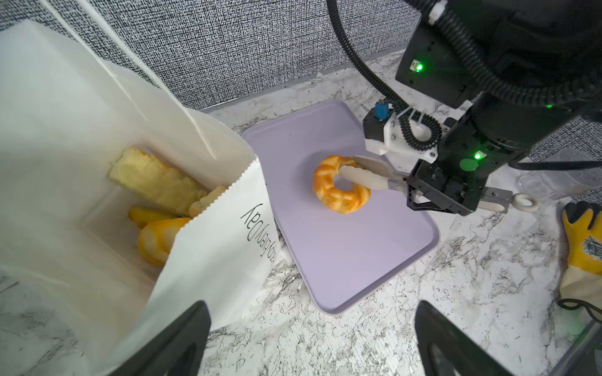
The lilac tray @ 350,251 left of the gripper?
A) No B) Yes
A
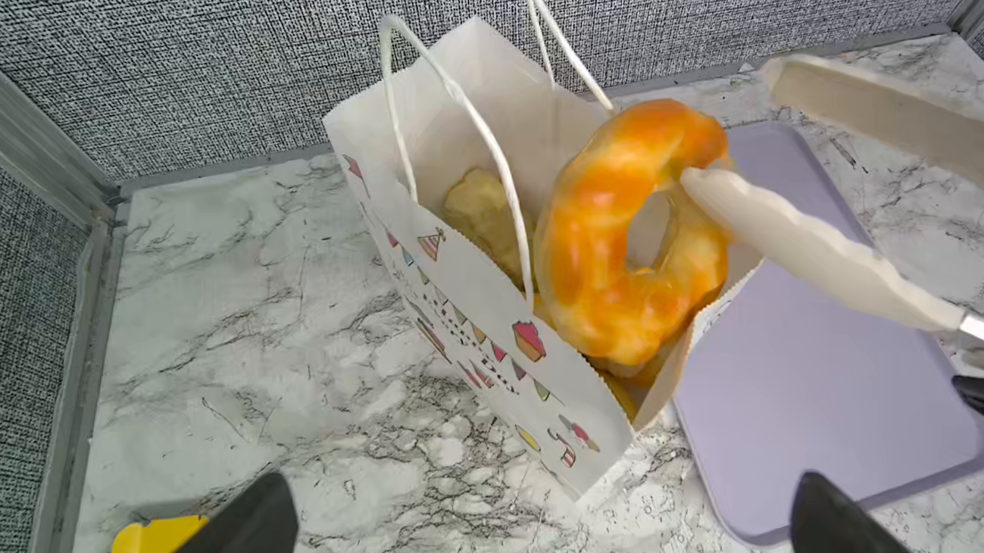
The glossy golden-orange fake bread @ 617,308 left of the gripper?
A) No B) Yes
A
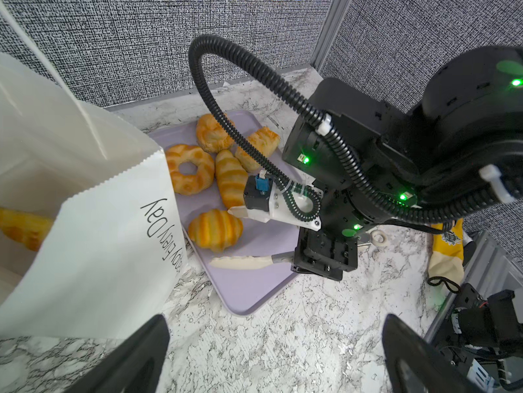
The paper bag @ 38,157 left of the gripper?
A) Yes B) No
A
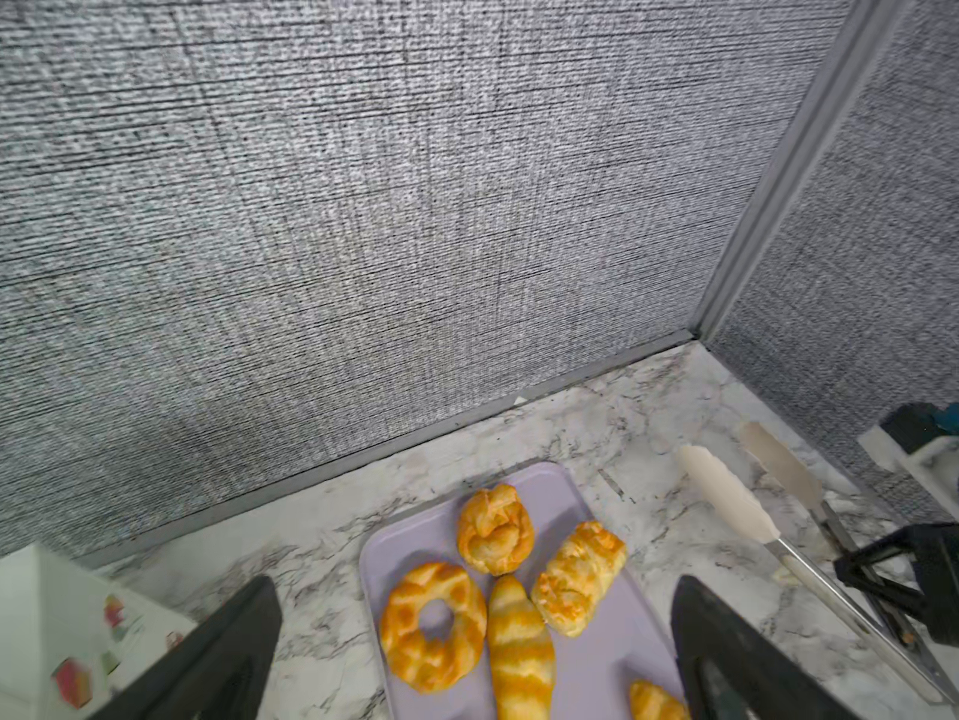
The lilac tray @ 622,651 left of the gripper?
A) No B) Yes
A
